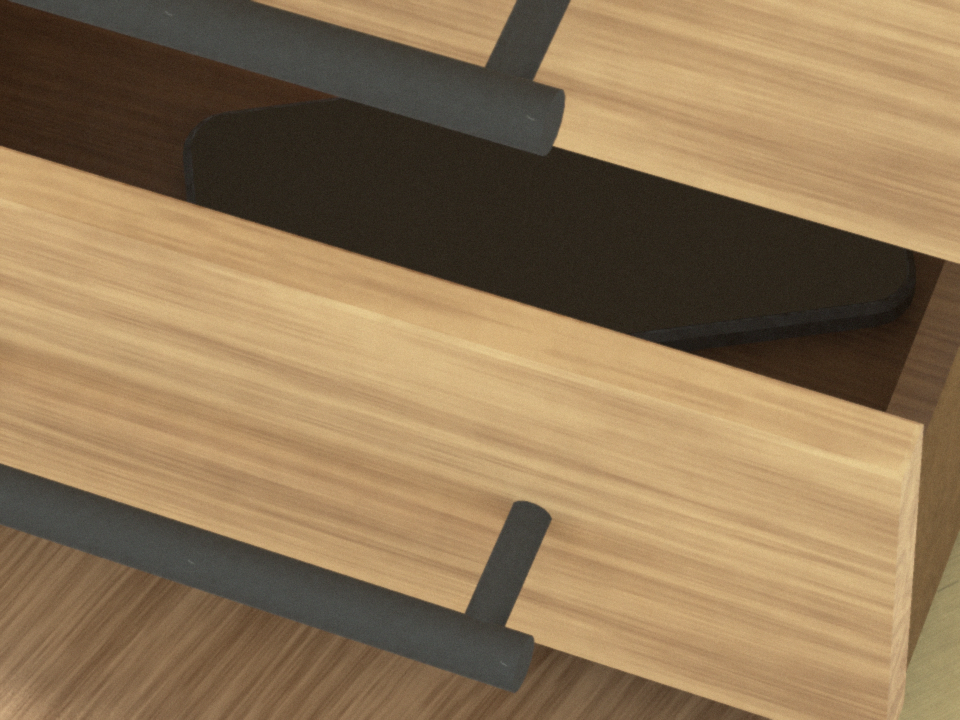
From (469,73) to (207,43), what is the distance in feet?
0.143

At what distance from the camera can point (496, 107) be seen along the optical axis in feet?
1.971

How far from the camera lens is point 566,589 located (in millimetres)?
736

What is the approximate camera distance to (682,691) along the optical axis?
0.775 m

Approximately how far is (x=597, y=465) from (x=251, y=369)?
6.9cm

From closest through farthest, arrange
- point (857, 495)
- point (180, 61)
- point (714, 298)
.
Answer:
point (857, 495)
point (714, 298)
point (180, 61)

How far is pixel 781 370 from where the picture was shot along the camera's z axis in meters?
0.790

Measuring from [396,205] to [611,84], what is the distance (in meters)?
0.168

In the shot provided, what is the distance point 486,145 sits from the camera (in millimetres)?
814

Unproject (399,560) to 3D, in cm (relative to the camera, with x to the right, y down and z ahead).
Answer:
(-1.6, 3.9, 75.4)

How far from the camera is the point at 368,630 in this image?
2.300 ft

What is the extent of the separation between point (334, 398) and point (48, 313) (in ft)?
0.193

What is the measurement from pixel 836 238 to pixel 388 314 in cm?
15.1

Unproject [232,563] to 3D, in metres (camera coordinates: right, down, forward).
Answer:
(-0.046, 0.037, 0.707)

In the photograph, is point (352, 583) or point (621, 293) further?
point (621, 293)

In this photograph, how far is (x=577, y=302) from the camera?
79.2 centimetres

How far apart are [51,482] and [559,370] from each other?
0.110m

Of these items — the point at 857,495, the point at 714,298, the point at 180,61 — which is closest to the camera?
the point at 857,495

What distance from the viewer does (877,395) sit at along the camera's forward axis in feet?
2.576

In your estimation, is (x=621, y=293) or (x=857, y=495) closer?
(x=857, y=495)

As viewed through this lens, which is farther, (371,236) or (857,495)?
(371,236)

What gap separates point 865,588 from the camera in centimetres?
69.0

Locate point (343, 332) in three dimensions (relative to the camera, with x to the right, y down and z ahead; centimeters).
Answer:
(-2.4, -0.5, 68.5)
